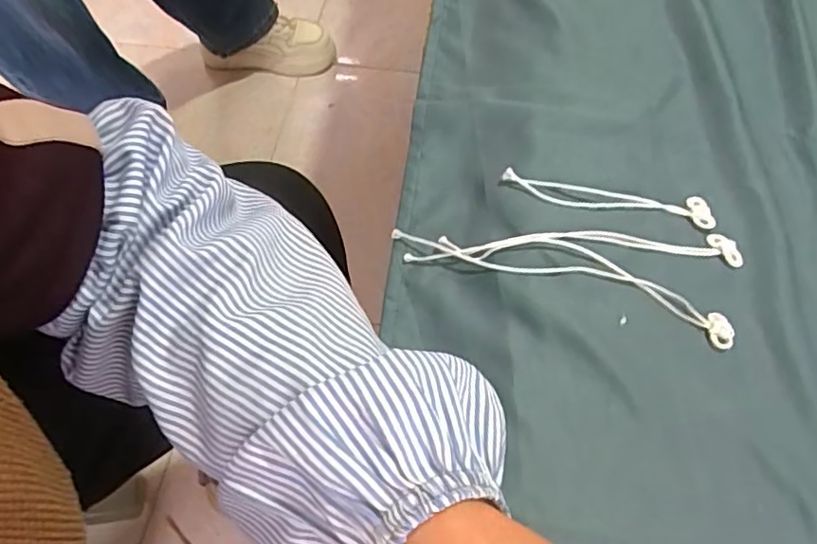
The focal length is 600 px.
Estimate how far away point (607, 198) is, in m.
0.361
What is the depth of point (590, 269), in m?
0.343
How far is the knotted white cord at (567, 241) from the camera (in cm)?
35.6
